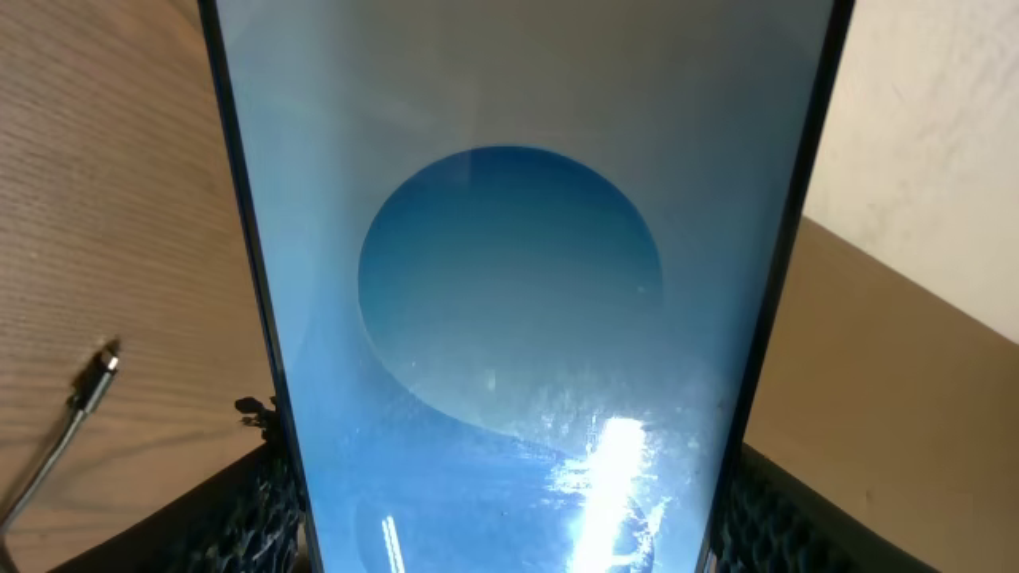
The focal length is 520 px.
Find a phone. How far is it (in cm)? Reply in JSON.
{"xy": [521, 164], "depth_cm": 7.1}
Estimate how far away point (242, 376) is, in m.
0.299
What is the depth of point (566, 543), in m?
0.096
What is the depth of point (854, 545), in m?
0.062
